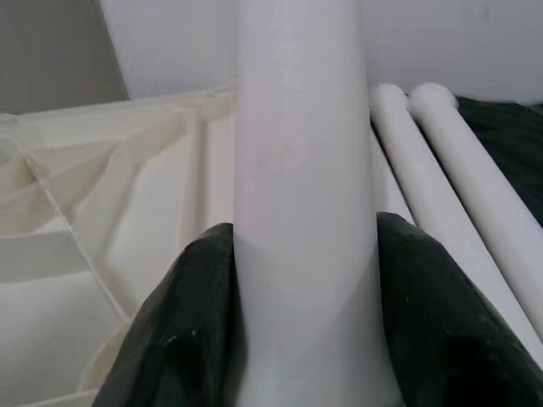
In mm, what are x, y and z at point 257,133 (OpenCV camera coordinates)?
(-3, -15, 77)

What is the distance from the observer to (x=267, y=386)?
2.67 inches

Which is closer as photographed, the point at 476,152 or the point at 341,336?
the point at 341,336

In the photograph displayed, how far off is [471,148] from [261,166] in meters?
0.258

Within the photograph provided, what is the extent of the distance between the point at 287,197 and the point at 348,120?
24mm

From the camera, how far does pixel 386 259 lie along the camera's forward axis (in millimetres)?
73

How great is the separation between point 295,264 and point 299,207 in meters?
0.012

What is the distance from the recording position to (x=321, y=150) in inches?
2.94

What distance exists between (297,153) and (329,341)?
0.127 feet

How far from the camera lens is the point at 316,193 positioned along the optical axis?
2.86 inches

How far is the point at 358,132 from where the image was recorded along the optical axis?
79 millimetres

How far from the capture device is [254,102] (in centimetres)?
8.0

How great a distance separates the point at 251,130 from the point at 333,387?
0.185ft

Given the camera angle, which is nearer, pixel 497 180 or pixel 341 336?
pixel 341 336

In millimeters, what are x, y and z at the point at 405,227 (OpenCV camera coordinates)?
(29, 6, 75)

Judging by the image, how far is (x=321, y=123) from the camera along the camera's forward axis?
76mm

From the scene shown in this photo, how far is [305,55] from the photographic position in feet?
0.258

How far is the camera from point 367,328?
7.1 cm

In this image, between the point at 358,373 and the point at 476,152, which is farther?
the point at 476,152

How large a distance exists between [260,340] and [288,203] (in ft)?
0.093

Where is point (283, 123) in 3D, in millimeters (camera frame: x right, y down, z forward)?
(2, -16, 75)
